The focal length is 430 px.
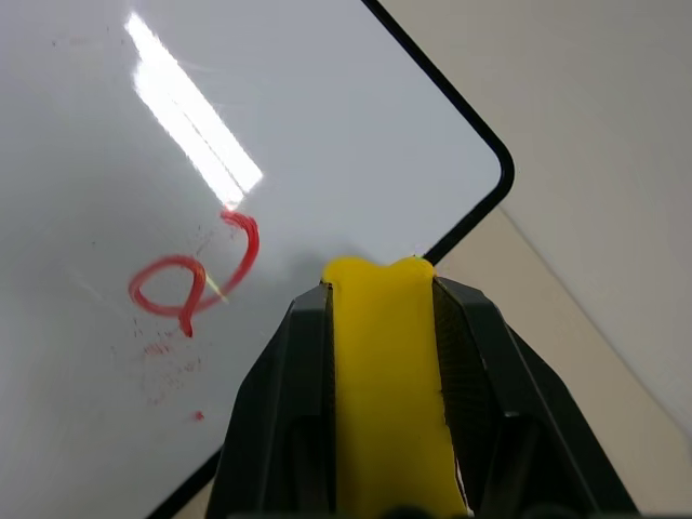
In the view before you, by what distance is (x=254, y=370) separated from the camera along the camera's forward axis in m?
0.070

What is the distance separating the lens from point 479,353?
0.069 meters

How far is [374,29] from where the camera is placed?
0.148 meters

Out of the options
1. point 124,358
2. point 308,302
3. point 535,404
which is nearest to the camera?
point 535,404

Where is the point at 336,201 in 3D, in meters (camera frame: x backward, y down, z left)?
(-0.141, -0.019, 0.001)

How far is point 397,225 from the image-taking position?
0.142 m

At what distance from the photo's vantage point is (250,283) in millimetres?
137

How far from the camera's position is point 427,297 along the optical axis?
0.316ft

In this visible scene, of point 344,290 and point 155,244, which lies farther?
point 155,244

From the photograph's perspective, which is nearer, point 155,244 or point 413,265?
point 413,265

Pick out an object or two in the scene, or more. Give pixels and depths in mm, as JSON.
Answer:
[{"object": "yellow eraser", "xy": [386, 378], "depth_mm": 89}]

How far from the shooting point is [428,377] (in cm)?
8.9

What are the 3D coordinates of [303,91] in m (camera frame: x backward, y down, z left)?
(-0.144, -0.057, 0.013)

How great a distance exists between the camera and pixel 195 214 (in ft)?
0.446

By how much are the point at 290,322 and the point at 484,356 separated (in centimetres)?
3.3

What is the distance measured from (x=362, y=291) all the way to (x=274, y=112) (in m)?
0.077

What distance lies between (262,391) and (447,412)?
0.038m
